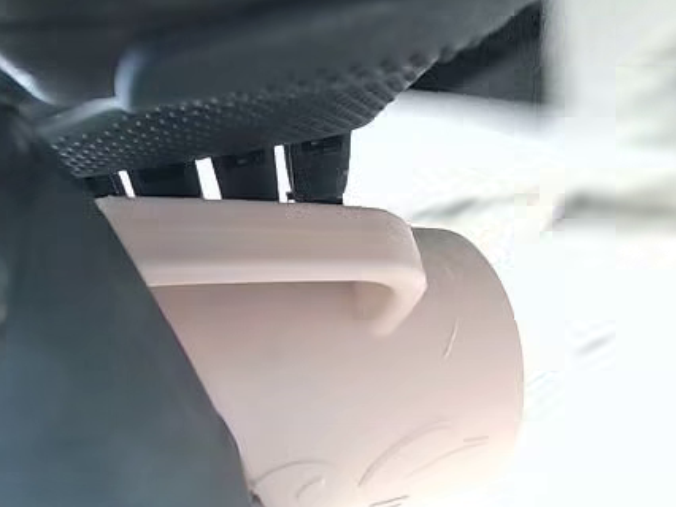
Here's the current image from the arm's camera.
Which is nearest the camera out of the spot at x=170, y=365 and the spot at x=307, y=488?
Answer:
The spot at x=170, y=365 sits closer.
What depth would a depth sensor at the camera report for the spot at x=149, y=309?
Answer:
Looks like 6.1 cm.
Is the distance from the camera to the spot at x=326, y=369 smaller than the distance from the camera to the spot at x=119, y=262?
Answer:
No.
